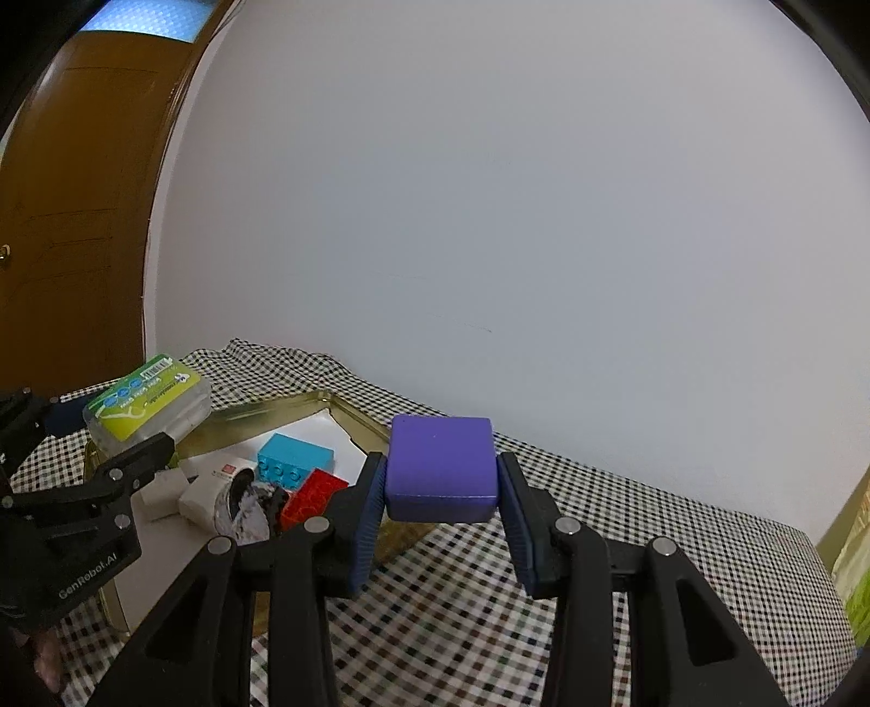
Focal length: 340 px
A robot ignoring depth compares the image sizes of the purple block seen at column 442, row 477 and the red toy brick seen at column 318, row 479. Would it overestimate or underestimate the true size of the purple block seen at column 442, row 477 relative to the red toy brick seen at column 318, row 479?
Overestimate
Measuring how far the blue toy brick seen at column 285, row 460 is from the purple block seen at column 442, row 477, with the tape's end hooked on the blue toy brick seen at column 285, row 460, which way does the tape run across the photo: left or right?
Right
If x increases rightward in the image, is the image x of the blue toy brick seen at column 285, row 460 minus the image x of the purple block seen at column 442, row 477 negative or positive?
Negative
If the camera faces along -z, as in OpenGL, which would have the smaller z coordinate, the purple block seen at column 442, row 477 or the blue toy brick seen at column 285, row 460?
The blue toy brick
